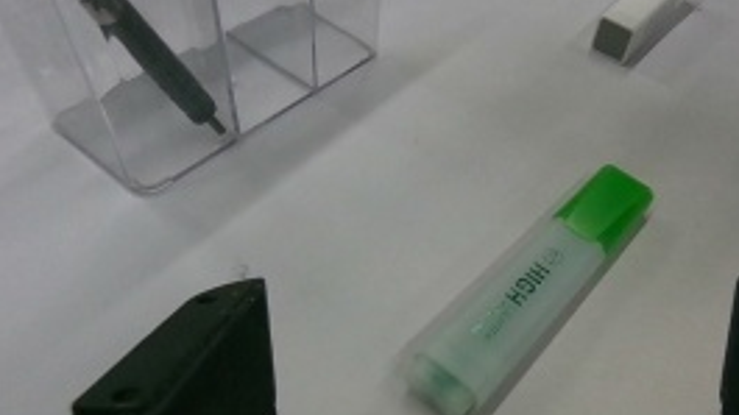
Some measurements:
The width of the green-capped highlighter is 25 mm.
In camera coordinates, the green-capped highlighter has a depth of 176 mm.
